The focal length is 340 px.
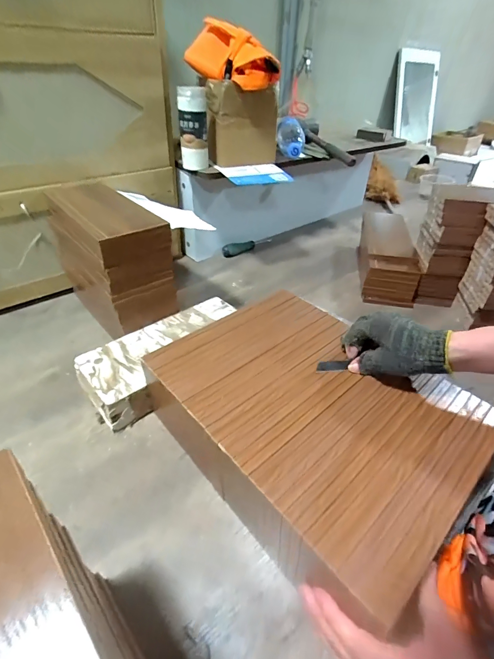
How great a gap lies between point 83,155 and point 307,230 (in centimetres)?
71.2

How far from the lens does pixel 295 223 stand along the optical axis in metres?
1.17

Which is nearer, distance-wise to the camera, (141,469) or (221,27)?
(141,469)

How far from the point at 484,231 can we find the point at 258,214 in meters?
0.60

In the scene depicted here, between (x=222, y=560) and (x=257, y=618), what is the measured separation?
6.3 centimetres

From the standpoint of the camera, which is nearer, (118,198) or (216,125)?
(118,198)

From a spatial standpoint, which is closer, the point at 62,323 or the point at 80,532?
the point at 80,532

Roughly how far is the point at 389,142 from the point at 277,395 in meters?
1.03

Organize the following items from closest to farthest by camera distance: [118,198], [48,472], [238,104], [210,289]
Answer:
1. [48,472]
2. [118,198]
3. [238,104]
4. [210,289]

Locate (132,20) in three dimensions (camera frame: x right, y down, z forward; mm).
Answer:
(-219, -588, 638)

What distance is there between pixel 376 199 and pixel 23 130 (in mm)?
1222

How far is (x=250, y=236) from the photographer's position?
3.689 feet

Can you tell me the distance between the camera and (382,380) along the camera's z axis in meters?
0.45

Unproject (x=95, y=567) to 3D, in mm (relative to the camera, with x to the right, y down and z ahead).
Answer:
(-164, 258, 362)

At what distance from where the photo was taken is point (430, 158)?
5.294 feet

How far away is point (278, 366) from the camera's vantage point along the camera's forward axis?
464 mm

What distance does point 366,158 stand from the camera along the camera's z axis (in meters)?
1.01

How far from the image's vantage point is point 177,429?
1.669 feet

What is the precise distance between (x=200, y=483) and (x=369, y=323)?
0.31 metres

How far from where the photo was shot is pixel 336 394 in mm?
430

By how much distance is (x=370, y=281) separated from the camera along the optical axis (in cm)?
78.4

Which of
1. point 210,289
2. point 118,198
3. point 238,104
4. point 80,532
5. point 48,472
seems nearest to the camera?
point 80,532

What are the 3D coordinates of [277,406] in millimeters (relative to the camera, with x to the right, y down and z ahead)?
(38, 94, 410)
